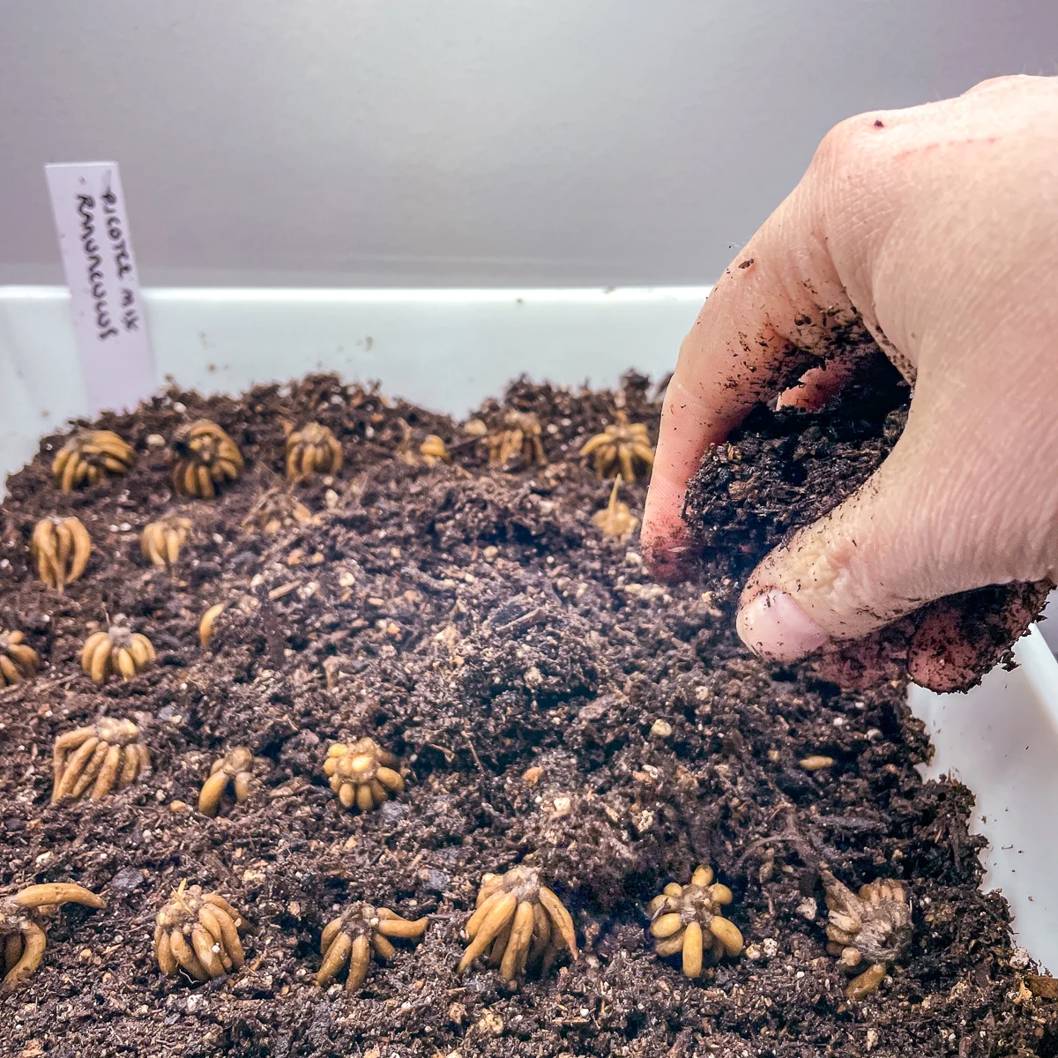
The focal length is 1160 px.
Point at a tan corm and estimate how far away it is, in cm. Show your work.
Pixel: (867, 929)
Edge pixels: (863, 885), (869, 994)
Size in pixels = √((869 - 863)² + (994 - 885)²) = 109 px
True size ≈ 2.3 cm
Distance = focal length · true size / size in pixels = 1160 · 2.3 / 109 = 24.5 cm
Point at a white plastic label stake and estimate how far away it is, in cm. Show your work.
Pixel: (101, 282)
Edge pixels: (80, 162), (125, 409)
Size in pixels = √((125 - 80)² + (409 - 162)²) = 251 px
True size ≈ 8.1 cm
Distance = focal length · true size / size in pixels = 1160 · 8.1 / 251 = 37.4 cm
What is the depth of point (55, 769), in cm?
27.2
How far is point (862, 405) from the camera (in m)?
0.227
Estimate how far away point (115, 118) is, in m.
0.358
